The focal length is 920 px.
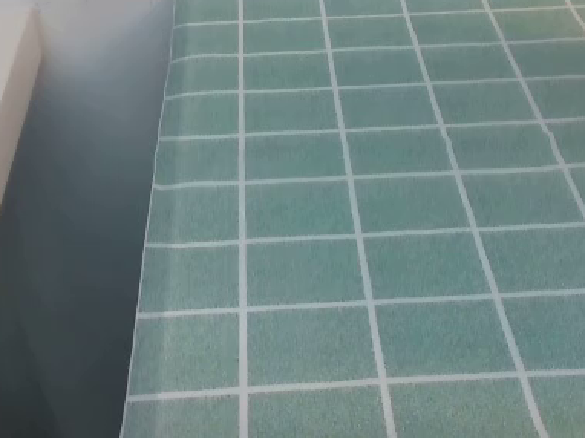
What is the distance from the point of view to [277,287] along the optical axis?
35.1 cm

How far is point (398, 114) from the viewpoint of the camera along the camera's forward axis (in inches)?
17.69

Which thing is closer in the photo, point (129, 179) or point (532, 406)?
point (532, 406)

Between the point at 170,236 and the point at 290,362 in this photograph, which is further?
the point at 170,236

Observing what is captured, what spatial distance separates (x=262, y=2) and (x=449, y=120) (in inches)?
6.32

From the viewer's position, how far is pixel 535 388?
1.009ft

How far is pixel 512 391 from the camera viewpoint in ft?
1.007

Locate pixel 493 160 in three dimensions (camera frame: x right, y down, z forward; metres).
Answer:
(0.091, -0.027, 0.416)

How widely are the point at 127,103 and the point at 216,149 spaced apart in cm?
19.3

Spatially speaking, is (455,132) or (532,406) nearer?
(532,406)

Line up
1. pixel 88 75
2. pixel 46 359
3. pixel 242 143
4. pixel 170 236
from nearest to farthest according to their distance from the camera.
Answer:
pixel 170 236 → pixel 242 143 → pixel 88 75 → pixel 46 359

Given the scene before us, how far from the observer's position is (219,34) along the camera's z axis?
51.8cm

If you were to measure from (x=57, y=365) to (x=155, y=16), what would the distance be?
0.310 meters

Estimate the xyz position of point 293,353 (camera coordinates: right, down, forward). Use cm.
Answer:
(0.0, 4.7, 32.4)

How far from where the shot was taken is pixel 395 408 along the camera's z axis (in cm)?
30.2

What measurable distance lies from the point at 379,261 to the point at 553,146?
0.117 meters

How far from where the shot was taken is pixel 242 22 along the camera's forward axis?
1.736 ft

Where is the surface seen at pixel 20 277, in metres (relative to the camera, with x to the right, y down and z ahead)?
(-0.197, 0.043, 0.680)

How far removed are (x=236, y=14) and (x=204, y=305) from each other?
0.800 ft

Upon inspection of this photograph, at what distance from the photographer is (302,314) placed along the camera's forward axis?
1.110 ft

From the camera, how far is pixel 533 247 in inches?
14.43

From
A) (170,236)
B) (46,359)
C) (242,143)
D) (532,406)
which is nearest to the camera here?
(532,406)

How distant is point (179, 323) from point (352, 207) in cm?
9.6
